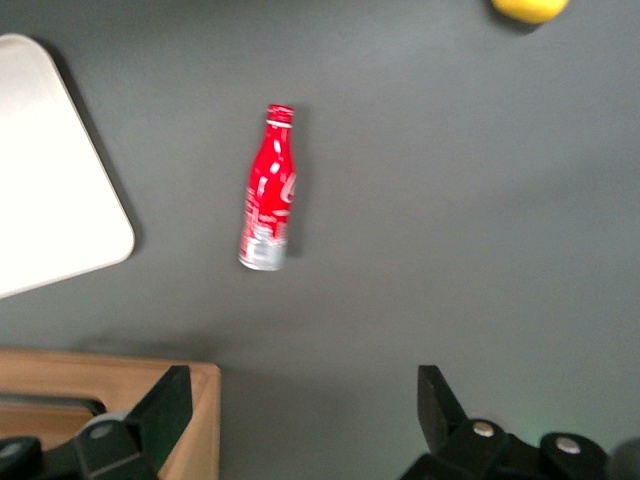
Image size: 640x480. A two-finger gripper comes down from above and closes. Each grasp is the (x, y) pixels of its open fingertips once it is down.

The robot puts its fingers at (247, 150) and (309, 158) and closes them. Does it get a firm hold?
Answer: No

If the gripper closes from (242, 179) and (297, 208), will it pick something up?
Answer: Yes

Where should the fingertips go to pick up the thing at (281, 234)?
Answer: [[241, 187], [301, 197]]

